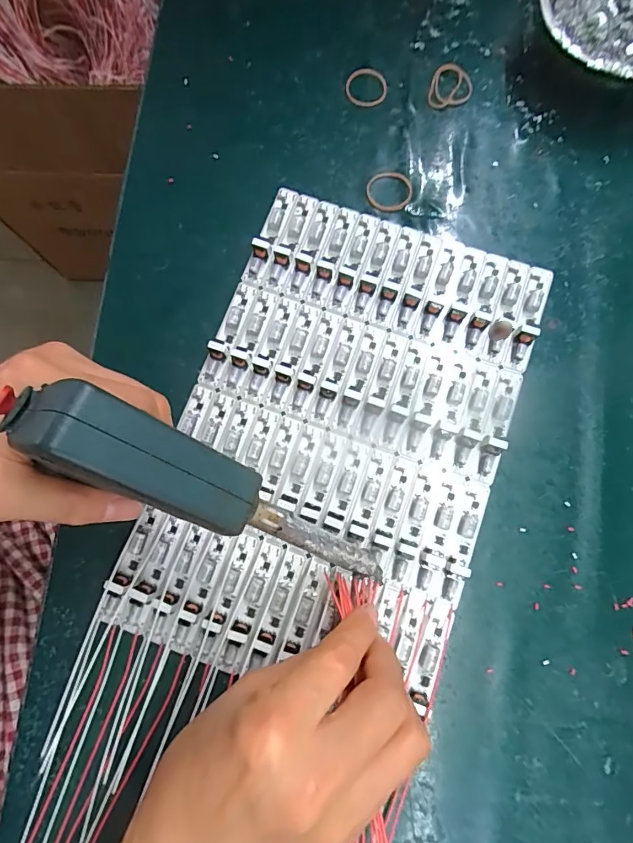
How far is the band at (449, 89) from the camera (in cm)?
32.0
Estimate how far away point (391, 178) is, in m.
0.302
